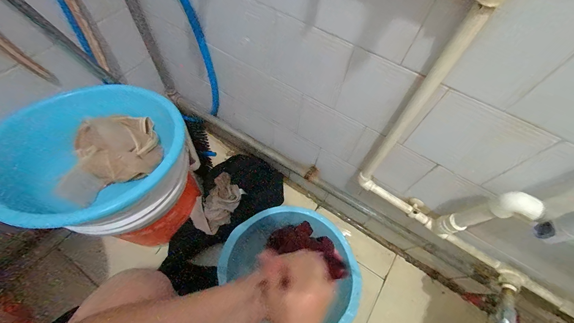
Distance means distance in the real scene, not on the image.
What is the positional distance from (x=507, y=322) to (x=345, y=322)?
0.316 m

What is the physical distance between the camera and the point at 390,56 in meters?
0.377

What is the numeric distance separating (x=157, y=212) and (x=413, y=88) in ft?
1.830

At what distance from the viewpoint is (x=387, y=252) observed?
0.847 metres

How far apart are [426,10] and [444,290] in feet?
2.685

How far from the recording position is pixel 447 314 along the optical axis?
75.6 centimetres

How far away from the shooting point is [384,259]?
2.745 feet

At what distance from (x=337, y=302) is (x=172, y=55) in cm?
83.9

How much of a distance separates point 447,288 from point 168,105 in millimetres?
989

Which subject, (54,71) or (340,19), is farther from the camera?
(54,71)

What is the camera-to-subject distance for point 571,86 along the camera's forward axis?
286mm

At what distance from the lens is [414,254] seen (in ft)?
2.693

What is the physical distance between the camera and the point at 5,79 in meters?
0.573

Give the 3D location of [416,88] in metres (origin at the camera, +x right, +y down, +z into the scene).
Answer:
(0.193, -0.108, 0.374)

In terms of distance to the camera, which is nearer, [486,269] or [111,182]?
[111,182]

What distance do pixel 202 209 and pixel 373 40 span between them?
621 millimetres

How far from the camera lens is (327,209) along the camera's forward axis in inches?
36.68

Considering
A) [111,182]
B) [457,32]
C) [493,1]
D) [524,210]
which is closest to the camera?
[493,1]

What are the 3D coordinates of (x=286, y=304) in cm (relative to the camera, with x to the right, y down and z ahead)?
(-0.1, 16.0, 28.1)

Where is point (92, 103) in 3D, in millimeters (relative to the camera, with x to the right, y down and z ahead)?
(-461, -137, 595)

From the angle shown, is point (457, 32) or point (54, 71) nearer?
point (457, 32)

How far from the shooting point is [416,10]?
0.315m

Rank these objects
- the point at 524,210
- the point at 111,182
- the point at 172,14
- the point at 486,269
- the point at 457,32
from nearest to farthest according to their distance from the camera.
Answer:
1. the point at 457,32
2. the point at 524,210
3. the point at 111,182
4. the point at 486,269
5. the point at 172,14
